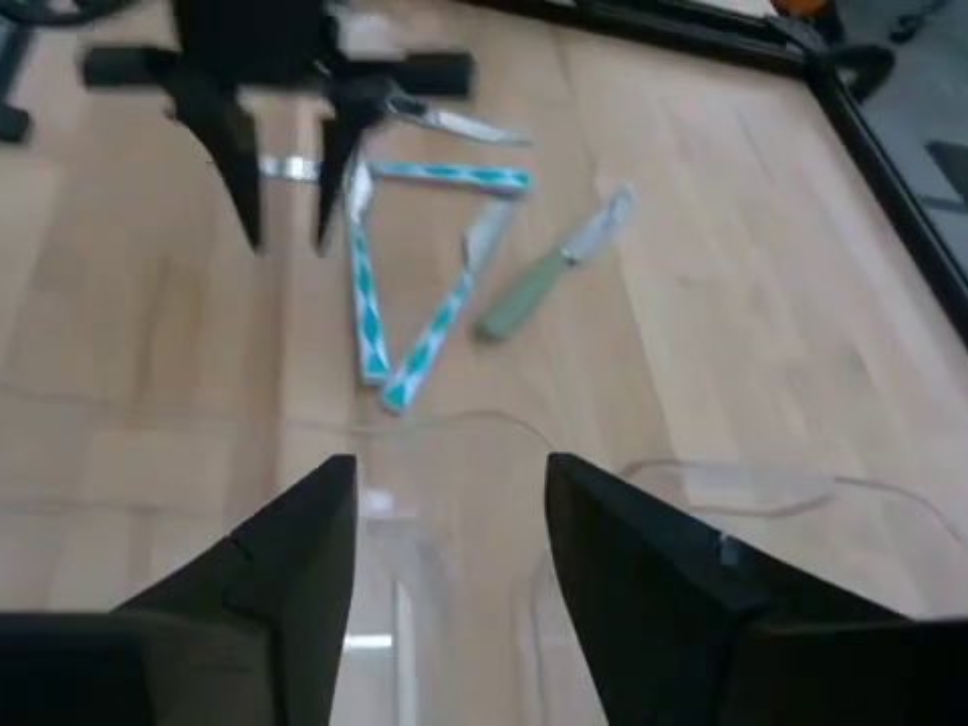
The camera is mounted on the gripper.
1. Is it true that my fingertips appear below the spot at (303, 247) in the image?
Yes.
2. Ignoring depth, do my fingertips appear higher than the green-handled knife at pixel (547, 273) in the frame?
No.
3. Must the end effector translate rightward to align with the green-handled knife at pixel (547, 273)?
Yes
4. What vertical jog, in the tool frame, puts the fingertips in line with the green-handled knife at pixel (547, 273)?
Shift 4.2 cm down.
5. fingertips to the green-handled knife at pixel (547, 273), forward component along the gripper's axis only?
Close to 33.9 cm.
